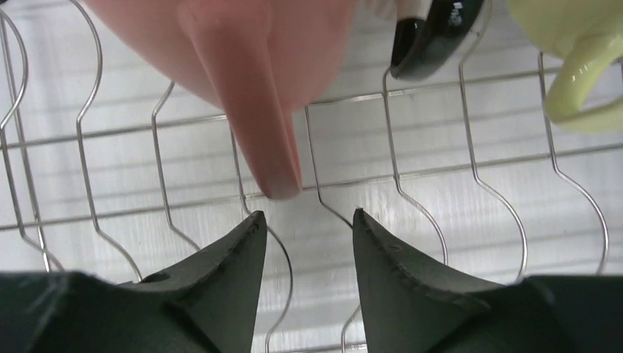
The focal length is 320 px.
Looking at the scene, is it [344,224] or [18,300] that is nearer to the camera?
[18,300]

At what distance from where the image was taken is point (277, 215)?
204 mm

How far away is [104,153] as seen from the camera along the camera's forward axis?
0.203m

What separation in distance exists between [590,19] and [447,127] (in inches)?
3.31

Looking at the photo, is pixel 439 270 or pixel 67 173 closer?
pixel 439 270

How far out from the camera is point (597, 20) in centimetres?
12.2

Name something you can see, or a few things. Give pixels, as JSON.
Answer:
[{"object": "pink cup", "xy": [220, 44]}]

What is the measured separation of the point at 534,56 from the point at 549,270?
0.136 m

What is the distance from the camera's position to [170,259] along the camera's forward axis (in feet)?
0.680

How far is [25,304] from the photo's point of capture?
3.2 cm

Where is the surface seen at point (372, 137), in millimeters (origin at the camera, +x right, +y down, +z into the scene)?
(38, -27, 200)

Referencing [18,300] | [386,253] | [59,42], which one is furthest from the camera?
[59,42]

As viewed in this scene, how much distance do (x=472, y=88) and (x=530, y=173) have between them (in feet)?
0.215

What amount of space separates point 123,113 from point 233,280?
16.6cm

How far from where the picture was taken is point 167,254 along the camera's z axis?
207 mm

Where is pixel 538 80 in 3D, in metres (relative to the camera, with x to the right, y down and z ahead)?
(0.141, -0.061, 0.195)

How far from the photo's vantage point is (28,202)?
0.205 metres

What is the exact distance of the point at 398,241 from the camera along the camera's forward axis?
0.341 ft
